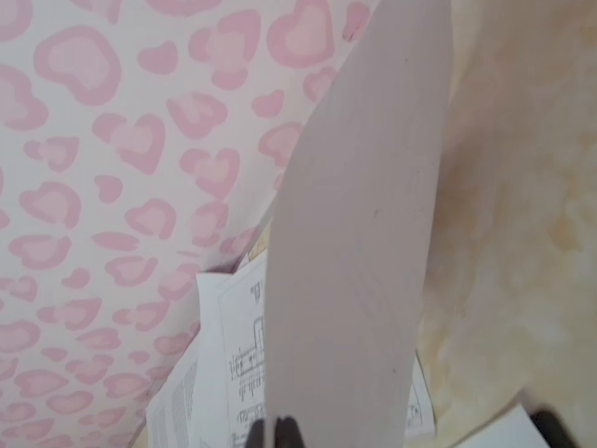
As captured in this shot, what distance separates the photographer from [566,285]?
0.818 ft

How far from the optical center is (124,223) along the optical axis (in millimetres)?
497

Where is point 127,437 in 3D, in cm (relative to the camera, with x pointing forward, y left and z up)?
(82.4, 34.1, -39.1)

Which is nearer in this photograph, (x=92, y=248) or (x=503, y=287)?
(x=503, y=287)

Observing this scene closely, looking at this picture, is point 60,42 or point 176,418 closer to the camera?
point 60,42

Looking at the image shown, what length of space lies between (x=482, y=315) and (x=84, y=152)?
39.0 cm

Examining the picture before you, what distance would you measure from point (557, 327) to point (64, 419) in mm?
773

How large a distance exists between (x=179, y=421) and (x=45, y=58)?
0.50 meters

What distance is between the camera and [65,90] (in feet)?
1.23

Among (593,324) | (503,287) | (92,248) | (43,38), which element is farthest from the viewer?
(92,248)

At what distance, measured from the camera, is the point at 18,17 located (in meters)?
0.33

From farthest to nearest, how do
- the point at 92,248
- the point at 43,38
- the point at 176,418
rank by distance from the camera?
the point at 176,418 > the point at 92,248 > the point at 43,38

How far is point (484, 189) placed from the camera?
0.972 feet

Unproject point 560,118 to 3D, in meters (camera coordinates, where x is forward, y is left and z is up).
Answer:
(0.263, -0.158, 0.061)

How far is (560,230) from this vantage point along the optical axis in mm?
255

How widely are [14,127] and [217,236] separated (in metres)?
0.26

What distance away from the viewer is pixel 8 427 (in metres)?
0.68

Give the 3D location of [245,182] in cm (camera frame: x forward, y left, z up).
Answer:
(51.5, 6.8, 4.9)

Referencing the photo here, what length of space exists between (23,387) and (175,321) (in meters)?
0.25

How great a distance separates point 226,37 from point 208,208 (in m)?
0.21

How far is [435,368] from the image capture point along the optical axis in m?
0.31

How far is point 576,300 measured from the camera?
24.4cm

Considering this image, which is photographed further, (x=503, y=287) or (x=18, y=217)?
(x=18, y=217)
